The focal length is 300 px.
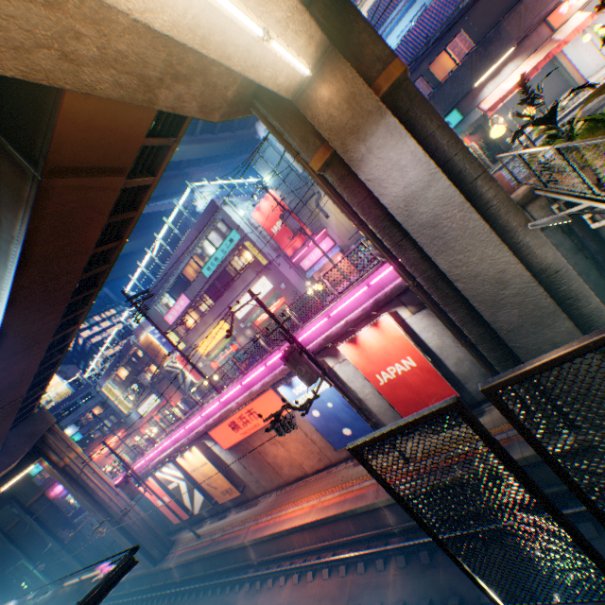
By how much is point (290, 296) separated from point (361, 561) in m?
18.2

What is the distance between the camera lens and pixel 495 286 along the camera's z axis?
8039 mm

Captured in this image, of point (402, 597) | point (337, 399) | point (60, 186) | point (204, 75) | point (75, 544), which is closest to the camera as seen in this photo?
point (204, 75)

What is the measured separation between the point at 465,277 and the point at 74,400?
66074 millimetres

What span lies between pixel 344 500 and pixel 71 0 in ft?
56.2

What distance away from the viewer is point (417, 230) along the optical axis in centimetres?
817

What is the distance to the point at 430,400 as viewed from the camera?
1232 centimetres

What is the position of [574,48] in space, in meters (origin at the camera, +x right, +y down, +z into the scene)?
(15.55, -14.53, 17.31)

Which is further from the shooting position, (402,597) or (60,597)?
(60,597)

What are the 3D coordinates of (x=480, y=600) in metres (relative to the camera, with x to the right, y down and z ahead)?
(4.94, 8.26, 8.38)

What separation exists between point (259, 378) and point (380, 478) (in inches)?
558

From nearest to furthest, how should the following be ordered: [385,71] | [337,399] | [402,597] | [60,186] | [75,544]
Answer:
1. [60,186]
2. [385,71]
3. [402,597]
4. [337,399]
5. [75,544]

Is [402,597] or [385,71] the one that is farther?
[402,597]

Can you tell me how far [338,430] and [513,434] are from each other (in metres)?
7.16

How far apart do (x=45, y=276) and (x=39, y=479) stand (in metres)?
55.2

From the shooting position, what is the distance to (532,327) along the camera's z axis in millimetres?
8109

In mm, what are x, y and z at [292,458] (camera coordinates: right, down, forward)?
(-579, 9132, 17656)

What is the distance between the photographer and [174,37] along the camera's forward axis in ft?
13.7

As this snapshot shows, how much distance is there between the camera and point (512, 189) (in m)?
9.59

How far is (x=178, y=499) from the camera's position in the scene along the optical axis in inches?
959

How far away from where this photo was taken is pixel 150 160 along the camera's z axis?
10.8 m

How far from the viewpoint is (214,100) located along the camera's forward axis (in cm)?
675

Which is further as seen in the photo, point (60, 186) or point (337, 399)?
point (337, 399)
